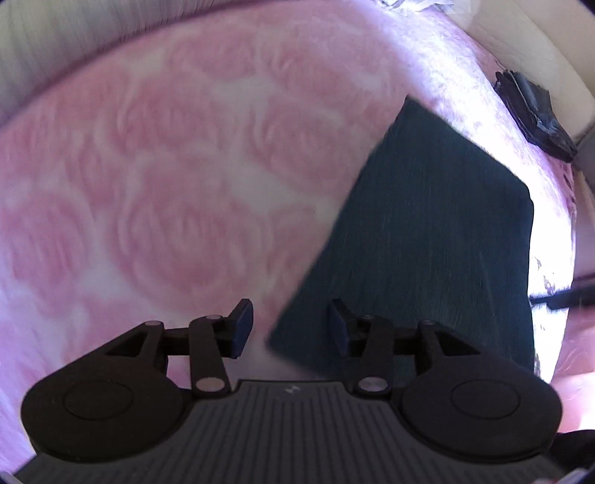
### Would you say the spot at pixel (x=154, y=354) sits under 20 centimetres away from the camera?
yes

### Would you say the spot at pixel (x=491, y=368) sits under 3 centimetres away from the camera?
no

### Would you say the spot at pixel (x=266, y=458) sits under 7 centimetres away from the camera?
yes

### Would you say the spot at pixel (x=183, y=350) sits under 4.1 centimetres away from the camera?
no

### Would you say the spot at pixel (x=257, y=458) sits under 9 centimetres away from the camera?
yes

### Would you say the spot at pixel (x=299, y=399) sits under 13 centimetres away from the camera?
yes

